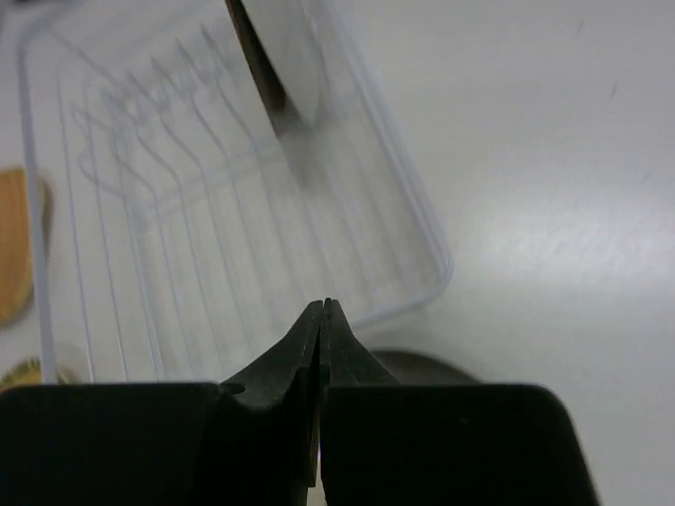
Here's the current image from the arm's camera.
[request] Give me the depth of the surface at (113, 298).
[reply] 43.4cm
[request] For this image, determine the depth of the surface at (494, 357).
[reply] 30.6cm
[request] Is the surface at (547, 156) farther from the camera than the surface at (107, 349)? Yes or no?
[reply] no
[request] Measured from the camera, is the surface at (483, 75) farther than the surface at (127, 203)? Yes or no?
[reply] no
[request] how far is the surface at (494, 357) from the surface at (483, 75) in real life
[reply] 23.6cm
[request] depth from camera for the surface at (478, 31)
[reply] 36.7cm
